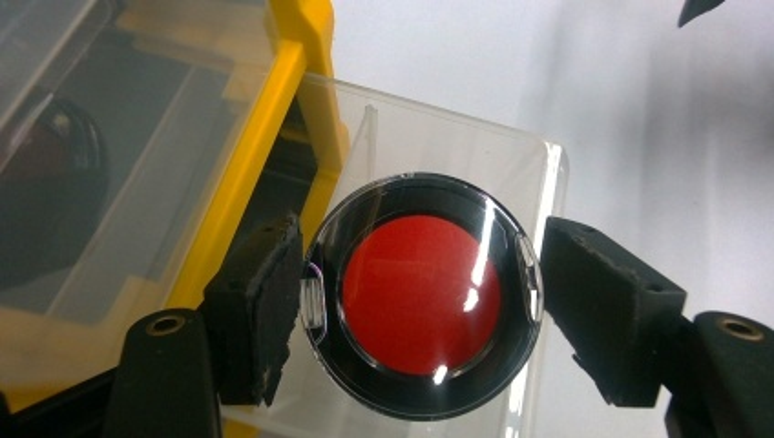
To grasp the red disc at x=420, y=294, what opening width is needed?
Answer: 1.3 in
